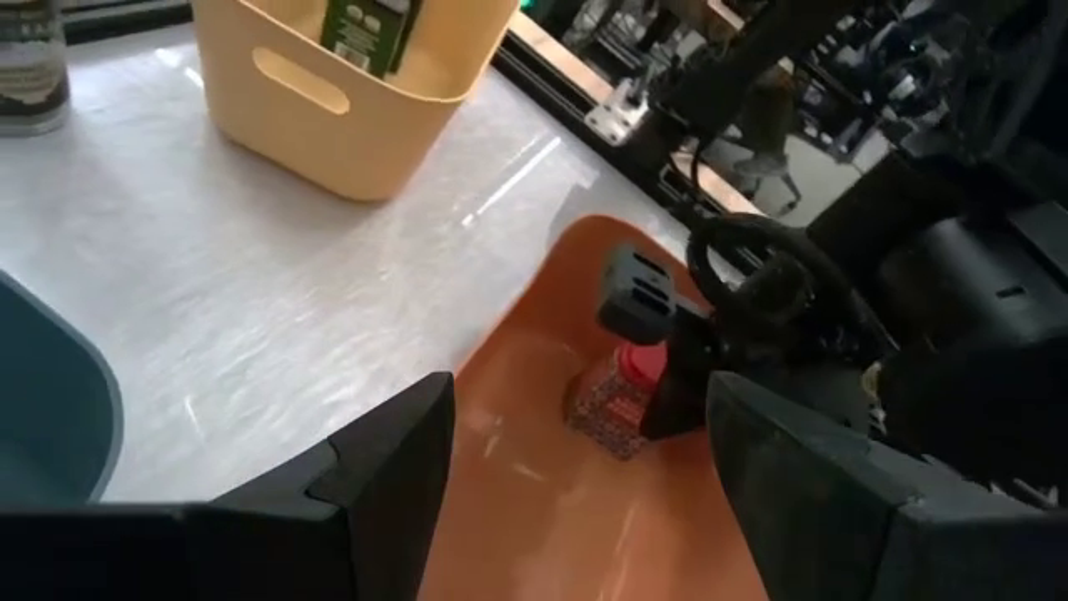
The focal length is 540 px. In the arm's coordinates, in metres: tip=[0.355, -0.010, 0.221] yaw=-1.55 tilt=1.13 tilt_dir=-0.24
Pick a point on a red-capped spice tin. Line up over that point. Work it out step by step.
Red-capped spice tin: pixel (621, 388)
Going straight down, the gripper lands: below the image
Error right in the image ≈ 0.133 m
Error up in the image ≈ 0.130 m
Image right, in the arm's axes = (cos(yaw), sin(yaw)) = (cos(-1.55), sin(-1.55)) = (0.021, -1.000)
Image up, in the arm's axes = (-sin(yaw), cos(yaw)) = (1.000, 0.021)
Move = error right × image right + error up × image up = 0.133 × (0.021, -1.000) + 0.130 × (1.000, 0.021) = (0.133, -0.130) m
Goal = tip + move = (0.355, -0.010) + (0.133, -0.130) = (0.488, -0.140) m
Distance to move = √(0.133² + (-0.130)²) = 0.186 m
Already lined up (within 0.02 m)? 0.186 ≥ 0.02, so no
